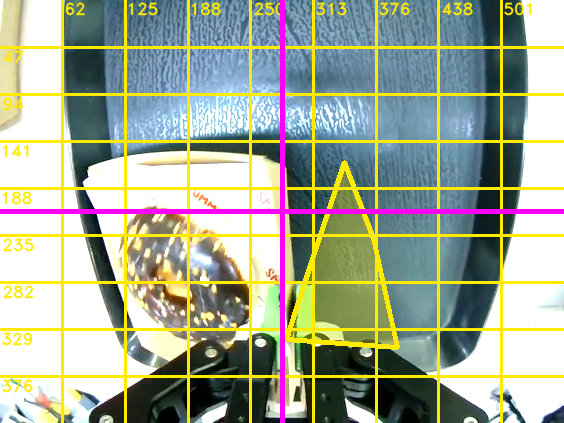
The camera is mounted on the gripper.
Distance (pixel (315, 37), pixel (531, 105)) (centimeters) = 16.3
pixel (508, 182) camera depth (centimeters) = 16.8
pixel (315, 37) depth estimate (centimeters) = 16.4
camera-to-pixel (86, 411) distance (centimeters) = 54.1
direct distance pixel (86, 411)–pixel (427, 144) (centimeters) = 81.4
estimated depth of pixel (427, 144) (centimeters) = 18.2
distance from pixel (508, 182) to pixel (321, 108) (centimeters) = 12.8
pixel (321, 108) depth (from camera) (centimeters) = 17.8
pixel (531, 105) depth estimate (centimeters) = 17.0
